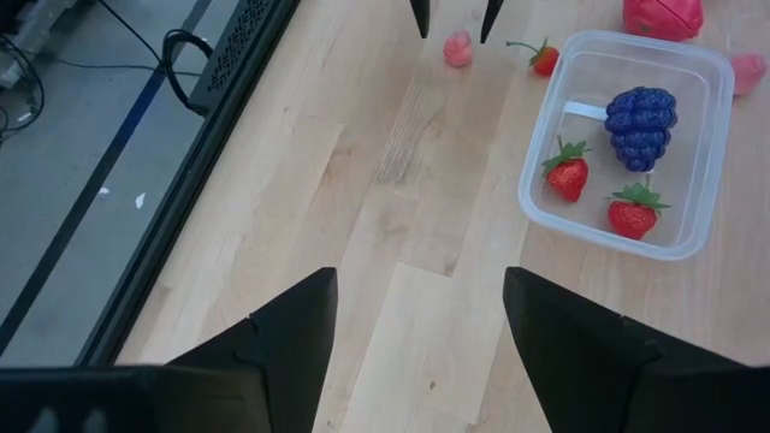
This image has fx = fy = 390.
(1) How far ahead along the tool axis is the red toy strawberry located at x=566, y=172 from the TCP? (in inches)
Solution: About 7.9 in
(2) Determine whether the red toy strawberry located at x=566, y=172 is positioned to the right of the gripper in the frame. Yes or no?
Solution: Yes
